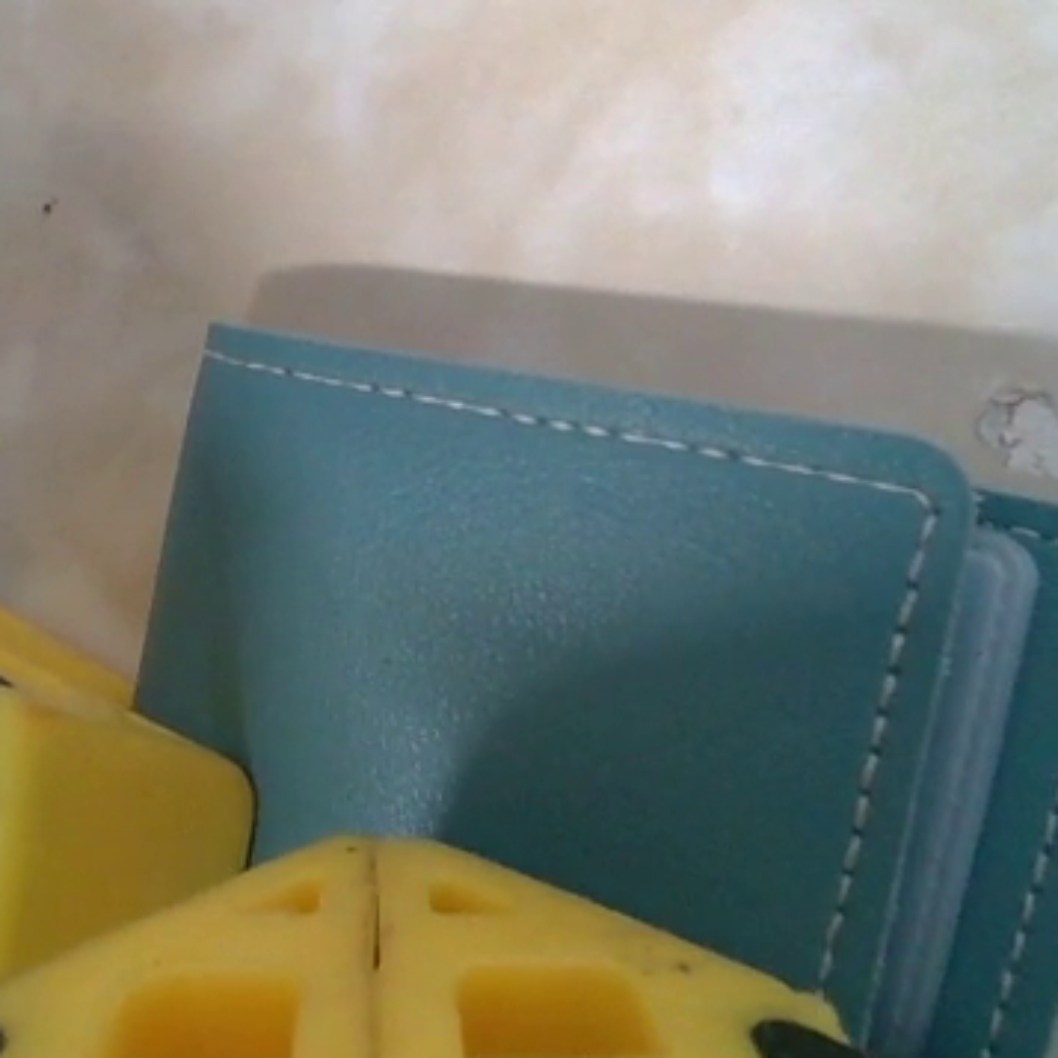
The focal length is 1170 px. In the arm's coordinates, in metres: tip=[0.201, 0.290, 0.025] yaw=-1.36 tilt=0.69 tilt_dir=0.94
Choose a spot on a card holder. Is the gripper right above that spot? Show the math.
Card holder: pixel (603, 638)
Spot straight below the gripper: (480, 839)
Offset right in the picture ≈ 0.017 m
Offset up in the picture ≈ 0.021 m
Picture right, in the arm's axes = (cos(yaw), sin(yaw)) = (cos(-1.36), sin(-1.36)) = (0.209, -0.978)
Picture up, in the arm's axes = (-sin(yaw), cos(yaw)) = (0.978, 0.209)
Move = offset right × picture right + offset up × picture up = 0.017 × (0.209, -0.978) + 0.021 × (0.978, 0.209) = (0.024, -0.012) m
Goal = tip + move = (0.201, 0.290) + (0.024, -0.012) = (0.225, 0.278) m
Length of the move = √(0.024² + (-0.012)²) = 0.027 m
Lined up (within 0.02 m)? 0.027 ≥ 0.02, so no
